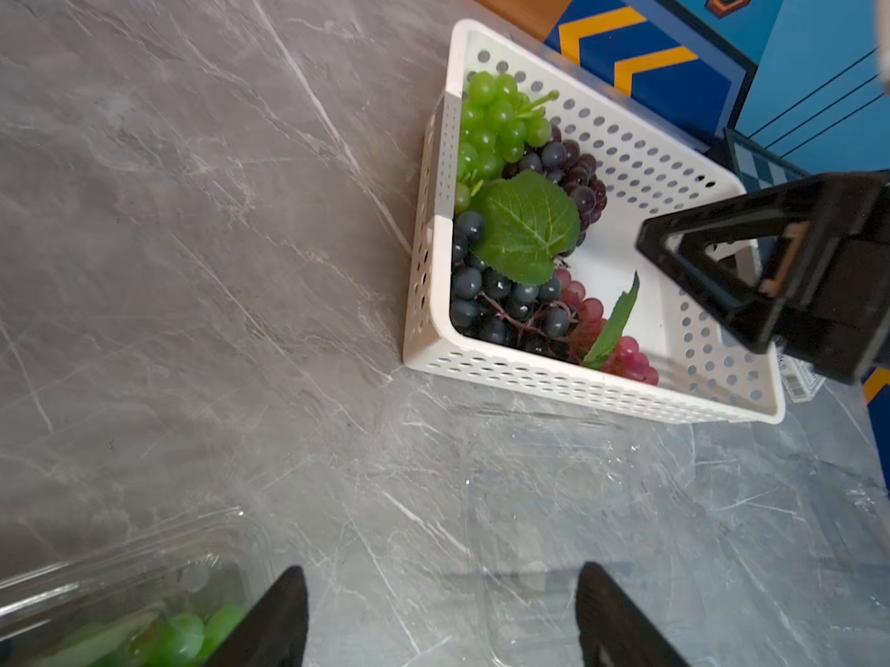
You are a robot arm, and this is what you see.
Prompt: Give me the side offset to the green leaf at (526, 208), measured from the fingertips. Give it in mm.
Response: right: 52 millimeters

Prompt: TCP to the container at (57, 618), side/vertical/depth components, in mm?
Response: left: 168 millimeters, down: 87 millimeters, forward: 48 millimeters

Prompt: Depth to the green leaf at (526, 208), please. Give it in mm.
Response: 266 millimeters

Prompt: Going 300 millimeters along the direction the fingers point: short of the white basket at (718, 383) still?
Response: nope

Prompt: Where does the white basket sit, left or right, with respect to the gripper?
Response: right

